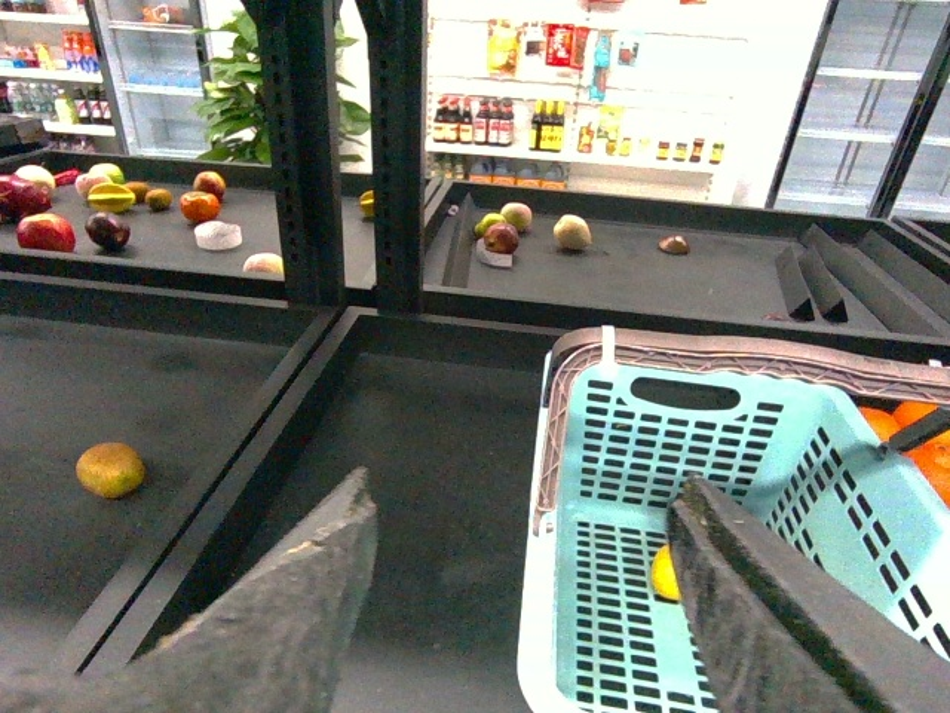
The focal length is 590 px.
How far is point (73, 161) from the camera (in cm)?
172.5
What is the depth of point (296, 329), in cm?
93.8
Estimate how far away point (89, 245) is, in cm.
130.1
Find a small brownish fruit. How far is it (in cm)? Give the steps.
Location: (112, 470)
Edges: (98, 445), (124, 497)
Span in the image = √((124 − 98)² + (497 − 445)²) = 58 px
True span ≈ 6.7 cm
Distance from the camera = focal length × true span ÷ span in the image = 590 × 6.7 ÷ 58 = 68.2 cm
